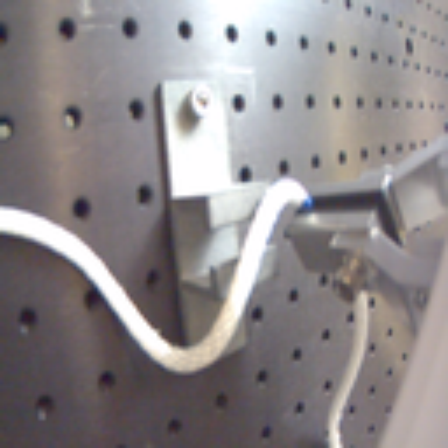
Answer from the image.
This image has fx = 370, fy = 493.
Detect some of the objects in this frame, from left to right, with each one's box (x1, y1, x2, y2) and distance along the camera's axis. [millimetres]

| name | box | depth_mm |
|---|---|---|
| metal bracket | [161, 80, 266, 343] | 121 |
| silver screw | [189, 84, 214, 119] | 143 |

